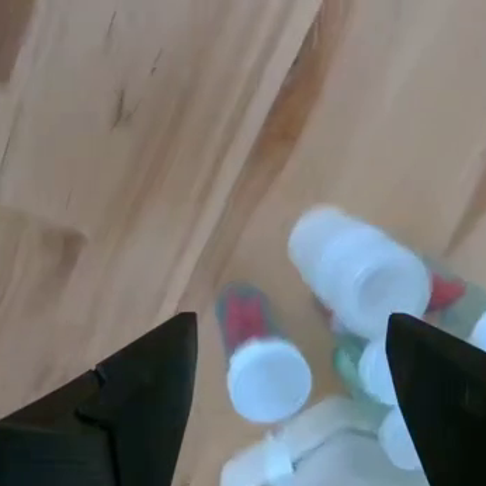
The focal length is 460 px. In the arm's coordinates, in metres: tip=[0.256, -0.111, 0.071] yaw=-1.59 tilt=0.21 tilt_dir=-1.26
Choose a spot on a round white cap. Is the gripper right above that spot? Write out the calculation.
Round white cap: at (395, 441)
Where the gripper would land: (240, 238)
Error right in the image ≈ 0.053 m
Error up in the image ≈ -0.073 m
Image right, in the arm's axes = (cos(yaw), sin(yaw)) = (cos(-1.59), sin(-1.59)) = (-0.019, -1.000)
Image up, in the arm's axes = (-sin(yaw), cos(yaw)) = (1.000, -0.019)
Move = error right · image right + error up · image up = 0.053 · (-0.019, -1.000) + (-0.073) · (1.000, -0.019) = (-0.074, -0.052) m
Goal = tip + move = (0.256, -0.111) + (-0.074, -0.052) = (0.182, -0.163) m
Distance to move = √((-0.074)² + (-0.052)²) = 0.090 m
Lined up (within 0.02 m)? 0.090 ≥ 0.02, so no
